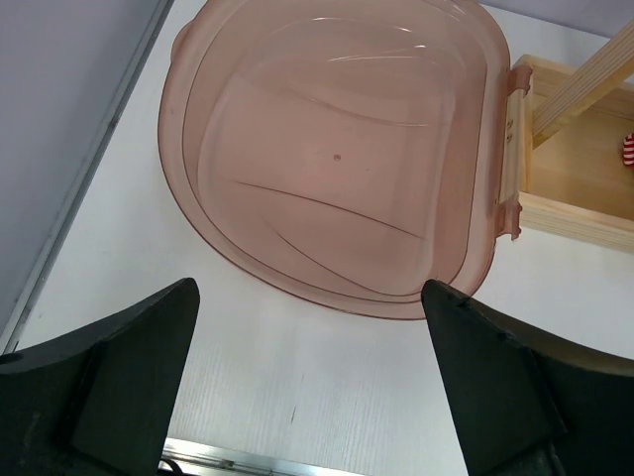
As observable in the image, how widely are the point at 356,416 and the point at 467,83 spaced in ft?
1.36

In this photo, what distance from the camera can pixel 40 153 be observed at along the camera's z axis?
1.366 ft

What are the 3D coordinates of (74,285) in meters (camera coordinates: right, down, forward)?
(-0.258, 0.046, 0.404)

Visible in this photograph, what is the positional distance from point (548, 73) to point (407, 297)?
0.41m

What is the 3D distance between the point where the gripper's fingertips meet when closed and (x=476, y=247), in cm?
26.9

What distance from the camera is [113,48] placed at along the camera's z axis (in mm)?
494

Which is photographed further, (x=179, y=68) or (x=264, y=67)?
(x=264, y=67)

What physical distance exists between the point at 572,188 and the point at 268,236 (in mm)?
416

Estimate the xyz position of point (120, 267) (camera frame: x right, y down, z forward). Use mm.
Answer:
(-215, 28, 417)

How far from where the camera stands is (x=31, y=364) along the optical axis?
0.229ft

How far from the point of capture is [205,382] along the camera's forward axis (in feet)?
1.28

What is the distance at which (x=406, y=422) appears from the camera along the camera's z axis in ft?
1.31

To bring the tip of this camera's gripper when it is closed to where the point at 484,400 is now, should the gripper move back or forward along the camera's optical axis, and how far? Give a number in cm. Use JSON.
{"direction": "back", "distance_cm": 5.0}

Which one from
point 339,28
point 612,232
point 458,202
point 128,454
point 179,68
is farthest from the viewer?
point 339,28

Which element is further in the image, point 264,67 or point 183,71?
point 264,67

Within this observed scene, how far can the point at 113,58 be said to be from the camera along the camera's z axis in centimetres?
49.6

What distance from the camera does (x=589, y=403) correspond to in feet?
0.20

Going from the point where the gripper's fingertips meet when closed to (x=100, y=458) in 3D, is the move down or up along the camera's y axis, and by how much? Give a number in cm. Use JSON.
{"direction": "down", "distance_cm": 2.8}

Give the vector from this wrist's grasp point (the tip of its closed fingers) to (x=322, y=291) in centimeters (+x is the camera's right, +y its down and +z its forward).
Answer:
(0.5, 2.4, 18.8)

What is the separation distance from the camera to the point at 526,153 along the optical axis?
46.9 centimetres

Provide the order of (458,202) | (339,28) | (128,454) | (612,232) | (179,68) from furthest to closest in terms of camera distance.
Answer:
1. (339,28)
2. (612,232)
3. (458,202)
4. (179,68)
5. (128,454)

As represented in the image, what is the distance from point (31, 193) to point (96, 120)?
0.12 meters

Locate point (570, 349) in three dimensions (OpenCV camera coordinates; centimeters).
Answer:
(5.5, 2.4, 8.4)

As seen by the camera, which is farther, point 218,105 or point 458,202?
point 218,105

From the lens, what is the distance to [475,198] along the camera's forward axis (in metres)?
0.39

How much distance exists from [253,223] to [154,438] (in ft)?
1.13
